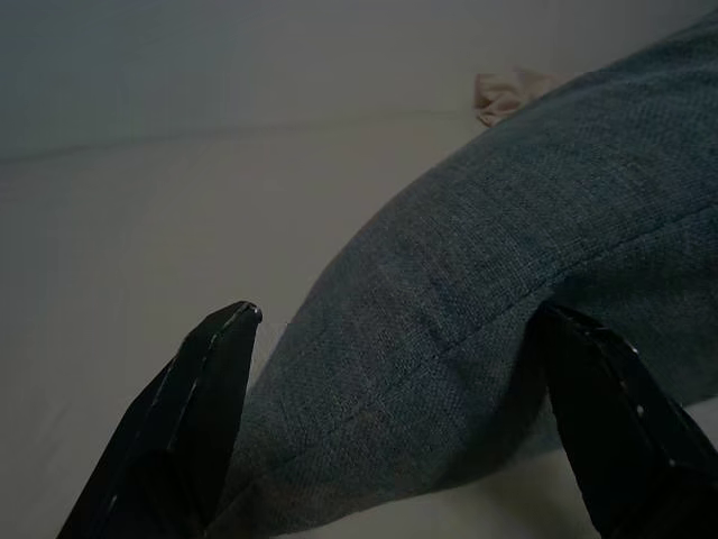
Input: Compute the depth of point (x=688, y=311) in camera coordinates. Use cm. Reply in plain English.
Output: Point (x=688, y=311) sits 10.3 cm from the camera.
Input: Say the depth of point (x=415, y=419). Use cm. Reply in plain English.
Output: From where the picture was taken, point (x=415, y=419) is about 10.1 cm away.
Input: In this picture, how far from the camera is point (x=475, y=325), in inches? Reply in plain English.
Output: The distance between the lens and point (x=475, y=325) is 3.7 in.
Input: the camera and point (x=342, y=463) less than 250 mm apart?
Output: yep
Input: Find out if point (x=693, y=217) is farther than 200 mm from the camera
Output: nope
